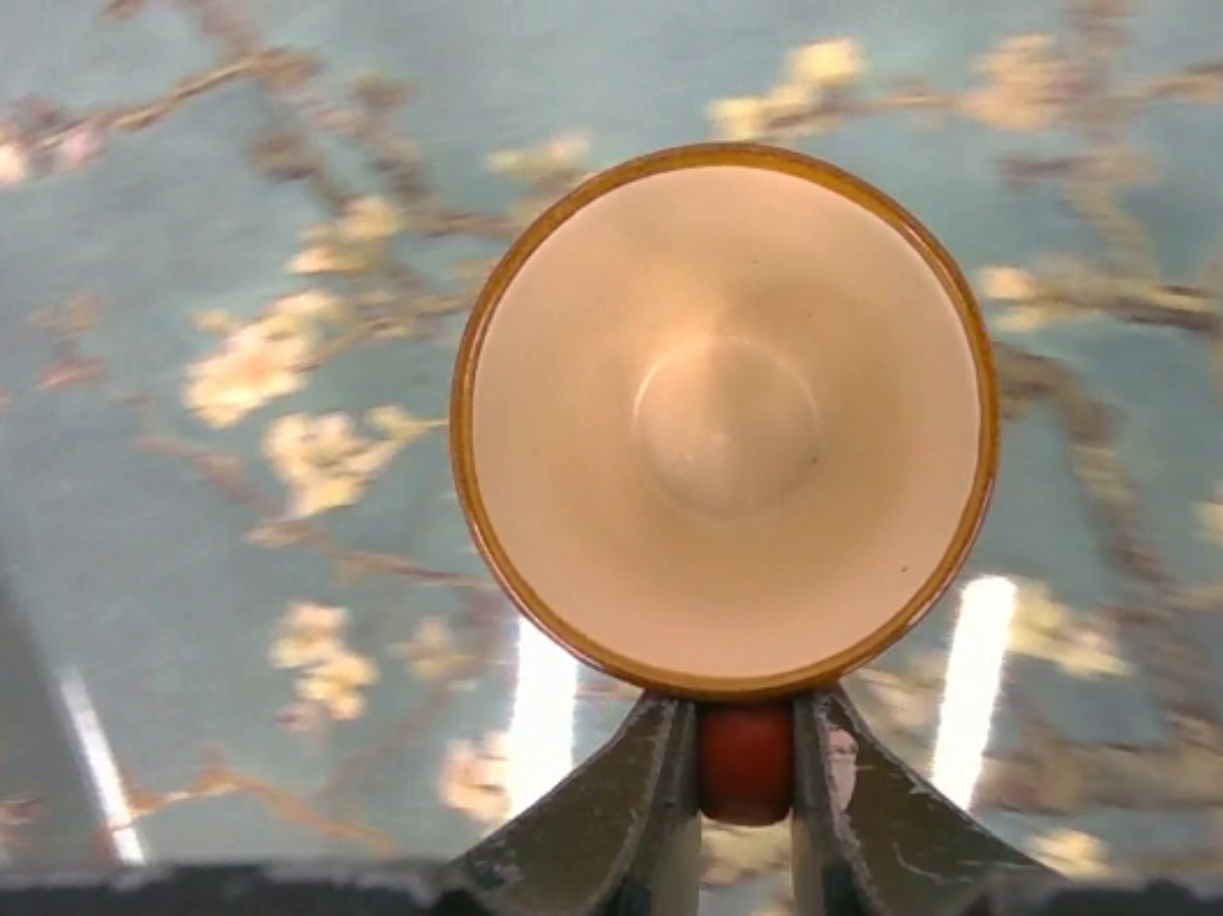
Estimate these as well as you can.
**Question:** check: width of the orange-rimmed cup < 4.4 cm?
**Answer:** no

